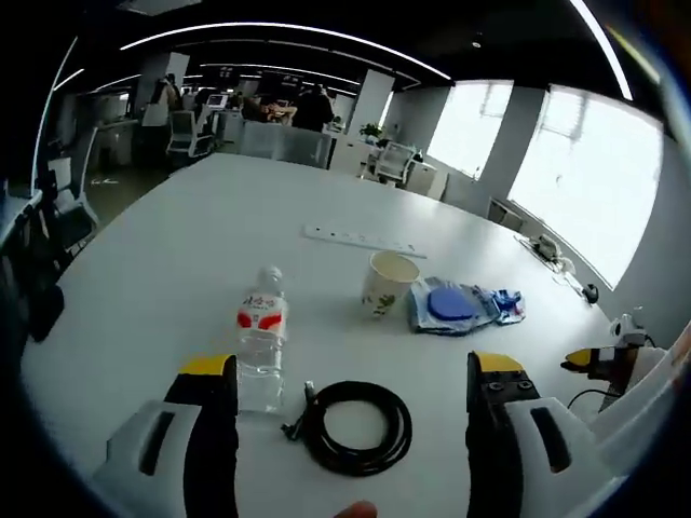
what length is the paper cup at pixel (387, 283)
In mm, please. Answer in a sentence.

That's around 89mm.

Depth of the paper cup at pixel (387, 283) from the viewer? In mm, please. Answer in a sentence.

Its depth is about 272mm.

From where this photo was taken, how far away is the large white table at pixel (162, 259)? In mm, please. Tell me briefly.

Looks like 268mm.

How far is the white power strip at pixel (362, 242) from the paper cup at pixel (387, 283)? In mm, please. Answer in a sentence.

They're about 230mm apart.

Looking at this photo, is the blue packet at pixel (459, 307) or the white power strip at pixel (362, 242) farther from where the picture was taken? Answer in a sentence.

It would be the white power strip.

Determine the distance from the blue packet at pixel (459, 307) to the large white table at pixel (162, 259). In mm, please. Tell me briefly.

Just about 514mm.

